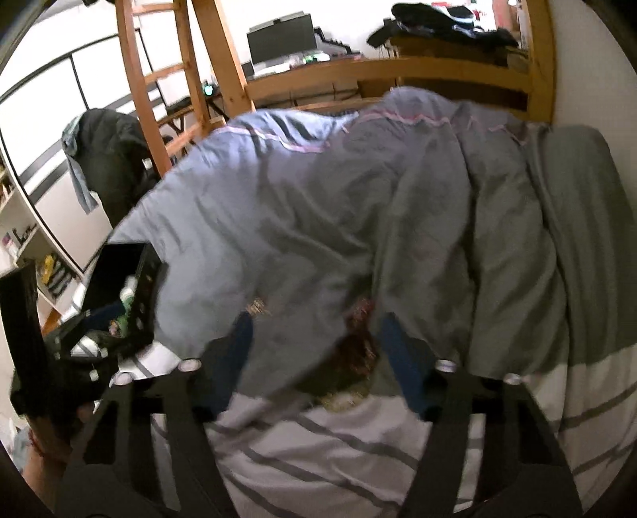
Report the depth value at pixel (142, 154). [m] Tell me briefly.
=> About 1.006 m.
Which one is more distant from the lens: pixel (259, 268) or pixel (272, 430)? Answer in a sentence.
=> The more distant is pixel (259, 268).
Now find how far pixel (220, 75) is from pixel (259, 268). [m] Tell me briefly.
=> Roughly 0.797 m.
What's the z-distance of pixel (220, 75) from the camera? [m] Answer in a sentence.
=> I'd estimate 0.658 m.
Camera distance of pixel (143, 147)? [m] Answer in a sentence.
=> I'd estimate 0.957 m.
What's the distance to pixel (133, 205) from the camera position? [m] Tell me briefly.
=> 1.242 m.
